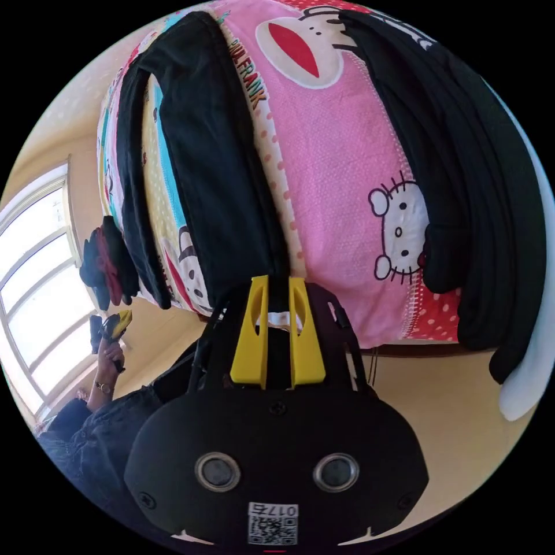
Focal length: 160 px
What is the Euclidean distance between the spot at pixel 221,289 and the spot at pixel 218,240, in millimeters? approx 70 millimeters
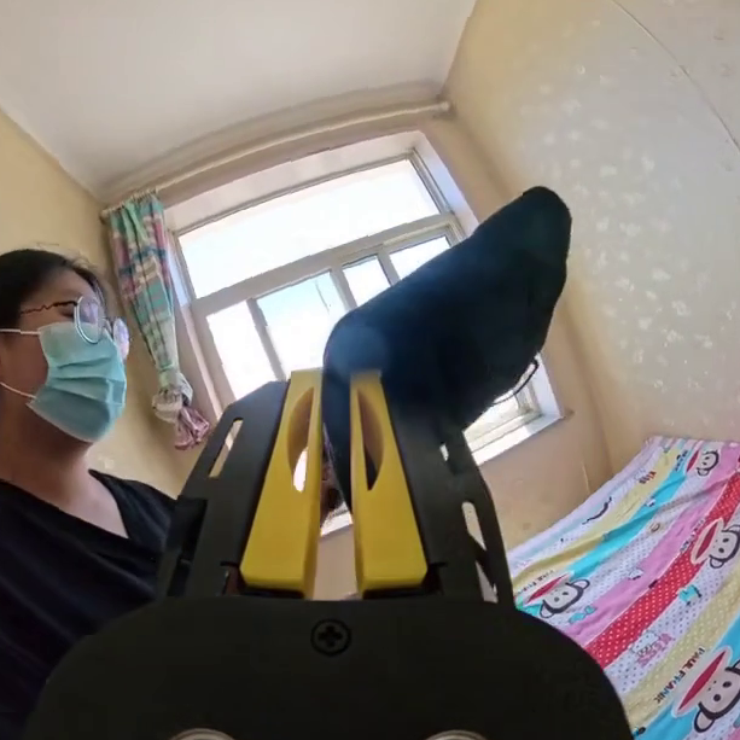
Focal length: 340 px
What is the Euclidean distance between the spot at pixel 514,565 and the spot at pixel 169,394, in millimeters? approx 1710 millimeters
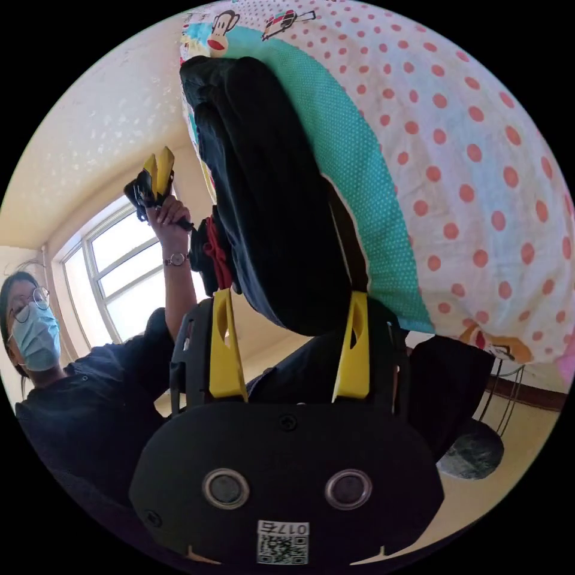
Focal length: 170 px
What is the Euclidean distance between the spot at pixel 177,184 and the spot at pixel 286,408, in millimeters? approx 1880 millimeters
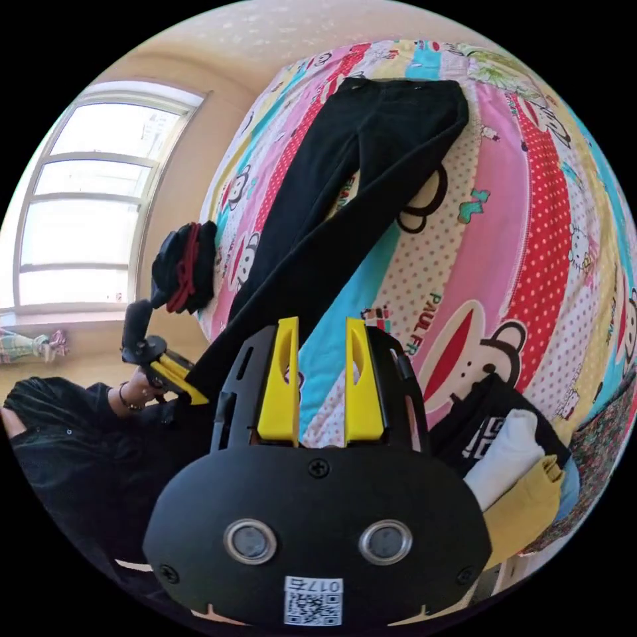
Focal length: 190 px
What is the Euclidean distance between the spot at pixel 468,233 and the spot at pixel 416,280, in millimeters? approx 123 millimeters
